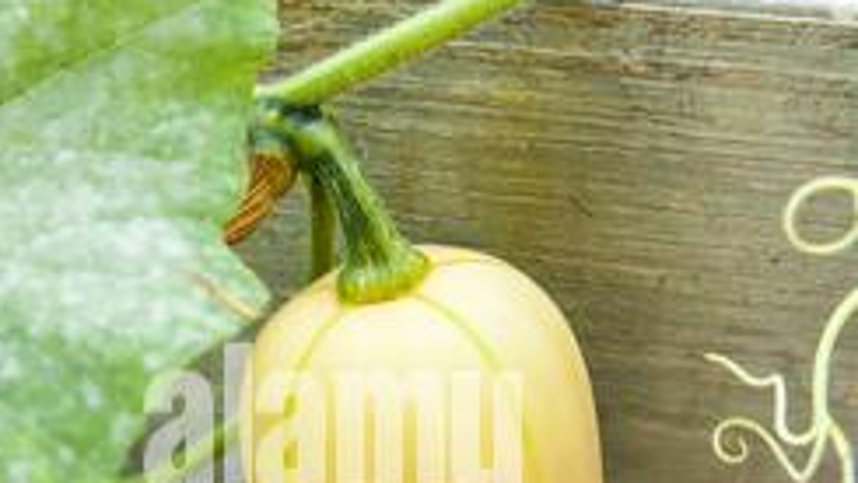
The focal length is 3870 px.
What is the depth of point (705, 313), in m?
1.136
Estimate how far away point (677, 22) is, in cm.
107.4
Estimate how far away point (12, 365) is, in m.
0.971
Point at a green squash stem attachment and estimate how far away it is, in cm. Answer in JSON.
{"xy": [348, 204], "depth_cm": 104.8}
